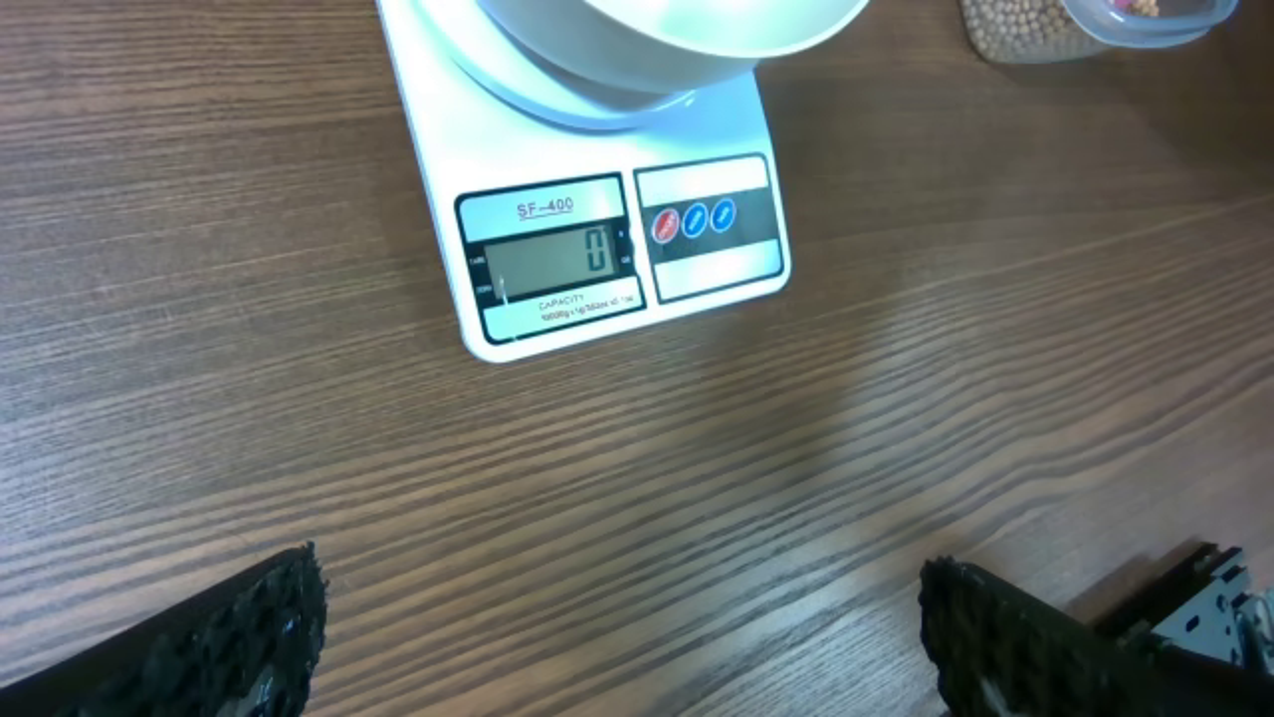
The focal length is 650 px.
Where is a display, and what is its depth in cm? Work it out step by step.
Position in the image: (542, 261)
Opposite edges: (491, 274), (613, 246)
Size in the image = √((613 - 491)² + (274 - 246)²) = 125 px
Actual size ≈ 5.0 cm
Distance from the camera = focal length × actual size / size in the image = 650 × 5.0 / 125 = 26.0 cm
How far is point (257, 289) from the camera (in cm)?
21.9
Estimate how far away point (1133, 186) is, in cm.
44.2
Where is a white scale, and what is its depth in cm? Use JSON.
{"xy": [604, 188], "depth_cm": 25.2}
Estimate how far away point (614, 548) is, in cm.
26.7
